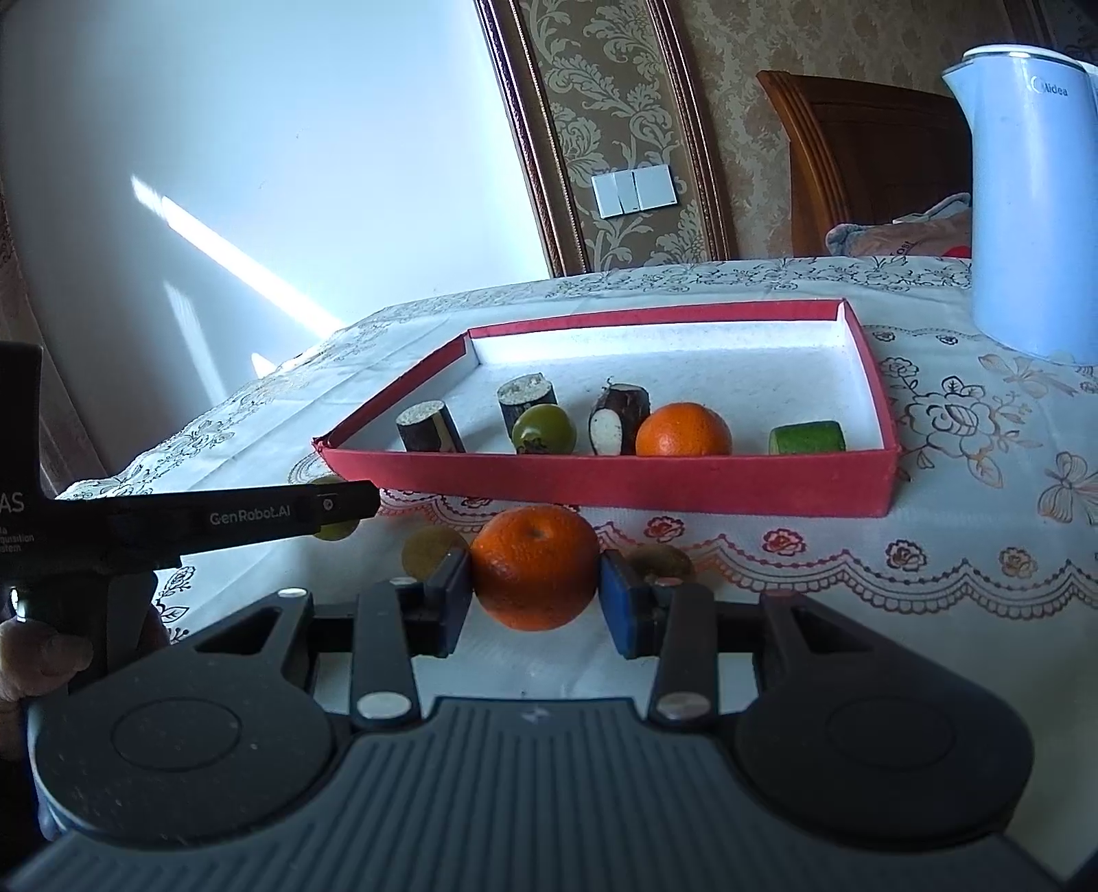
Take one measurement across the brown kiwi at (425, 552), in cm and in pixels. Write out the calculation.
Physical size ≈ 2.9 cm
Edges: (403, 569), (454, 530)
Size in the image = √((454 - 403)² + (569 - 530)²) = 64 px
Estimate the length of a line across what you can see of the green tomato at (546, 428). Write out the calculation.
Physical size ≈ 3.3 cm
Edges: (513, 428), (576, 429)
Size in the image = √((576 - 513)² + (429 - 428)²) = 63 px
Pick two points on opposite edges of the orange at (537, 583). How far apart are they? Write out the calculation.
Physical size ≈ 3.5 cm
Edges: (530, 506), (542, 629)
Size in the image = √((542 - 530)² + (629 - 506)²) = 124 px
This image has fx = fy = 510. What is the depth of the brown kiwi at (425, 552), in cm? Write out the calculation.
Distance = focal length × physical size / size in the image = 510 × 2.9 / 64 = 23.1 cm
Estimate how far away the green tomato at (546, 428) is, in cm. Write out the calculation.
Distance = focal length × physical size / size in the image = 510 × 3.3 / 63 = 26.7 cm
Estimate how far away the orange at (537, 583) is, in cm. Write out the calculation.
Distance = focal length × physical size / size in the image = 510 × 3.5 / 124 = 14.4 cm
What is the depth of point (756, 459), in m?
0.18
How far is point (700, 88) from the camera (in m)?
0.91
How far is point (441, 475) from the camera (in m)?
0.27
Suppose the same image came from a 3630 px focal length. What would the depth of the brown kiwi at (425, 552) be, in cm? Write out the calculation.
Distance = focal length × physical size / size in the image = 3630 × 2.9 / 64 = 164.5 cm
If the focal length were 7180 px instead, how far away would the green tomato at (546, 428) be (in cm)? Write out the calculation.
Distance = focal length × physical size / size in the image = 7180 × 3.3 / 63 = 376.1 cm
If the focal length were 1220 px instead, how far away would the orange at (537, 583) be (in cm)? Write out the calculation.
Distance = focal length × physical size / size in the image = 1220 × 3.5 / 124 = 34.4 cm
